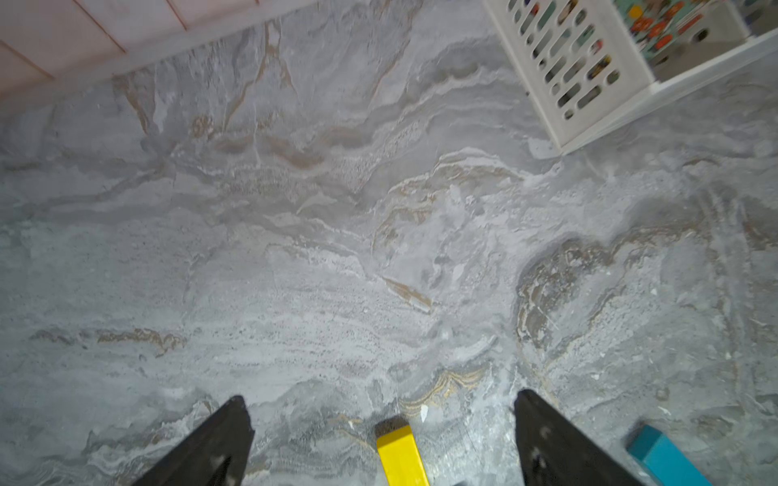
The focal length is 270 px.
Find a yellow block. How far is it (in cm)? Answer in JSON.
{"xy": [398, 451], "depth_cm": 21.2}
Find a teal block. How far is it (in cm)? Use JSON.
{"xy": [657, 454], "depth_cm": 22.4}
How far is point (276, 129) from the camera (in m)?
0.247
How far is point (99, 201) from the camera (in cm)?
23.3
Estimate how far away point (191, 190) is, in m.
0.238
